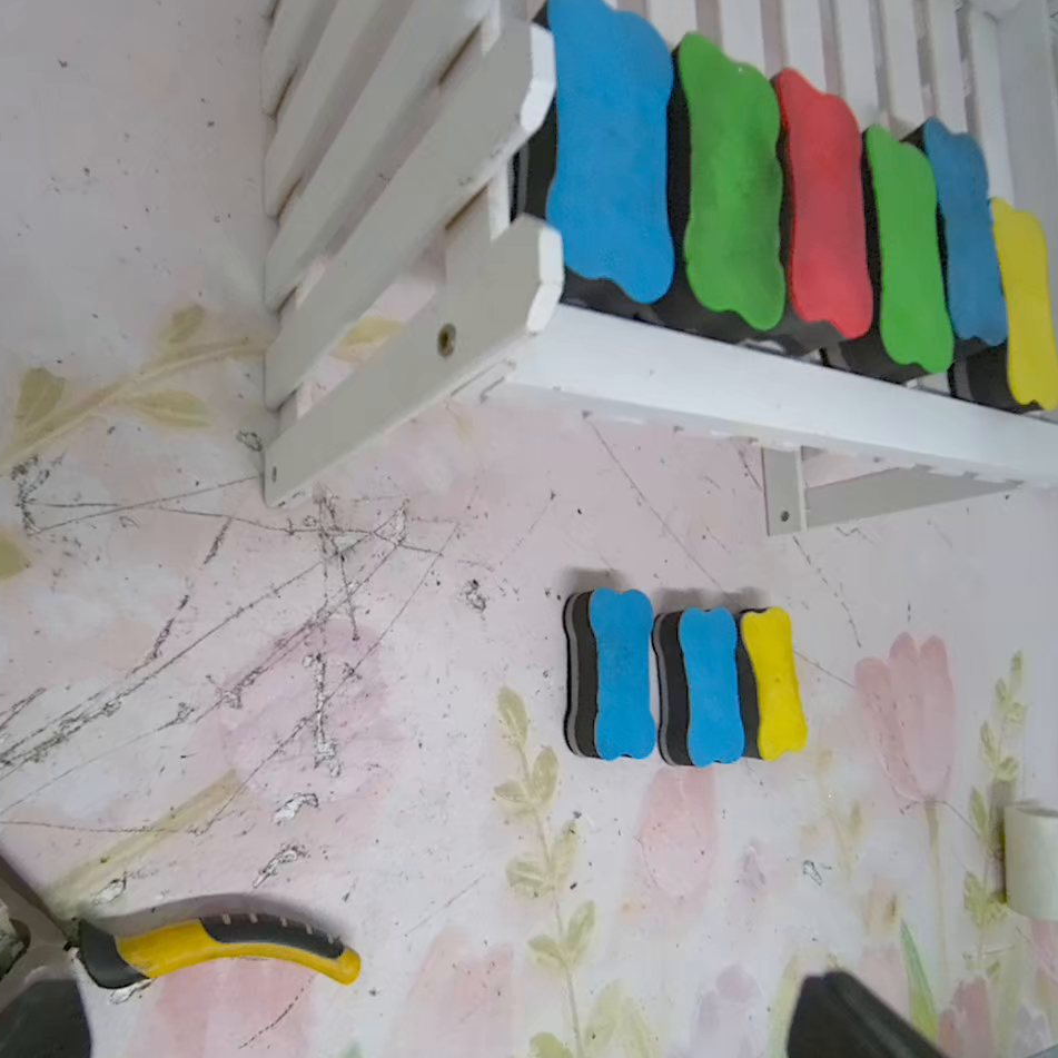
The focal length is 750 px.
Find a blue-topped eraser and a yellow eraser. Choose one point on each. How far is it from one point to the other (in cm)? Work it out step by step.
Blue-topped eraser: pixel (955, 151), depth: about 25.4 cm
Yellow eraser: pixel (777, 731), depth: about 37.8 cm
Offset in the image plane: about 20.6 cm
Depth offset = 37.8 - 25.4 = 12.4 cm
Distance = sqrt(offset in the image plane^2 + depth offset^2) = sqrt(20.6^2 + 12.4^2) = 24.0 cm
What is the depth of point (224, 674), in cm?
27.1
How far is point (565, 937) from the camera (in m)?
0.330
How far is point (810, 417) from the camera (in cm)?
21.7
